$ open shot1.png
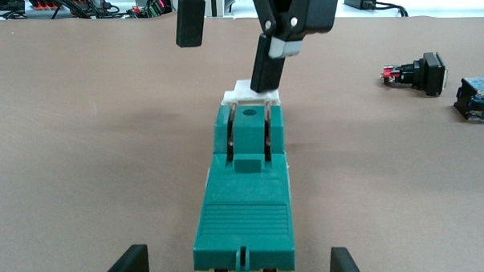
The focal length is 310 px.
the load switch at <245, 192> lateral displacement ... 3 mm to the right
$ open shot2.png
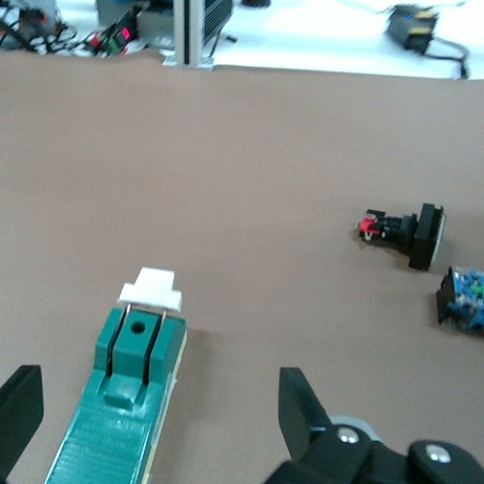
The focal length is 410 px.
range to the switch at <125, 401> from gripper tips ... 61 mm
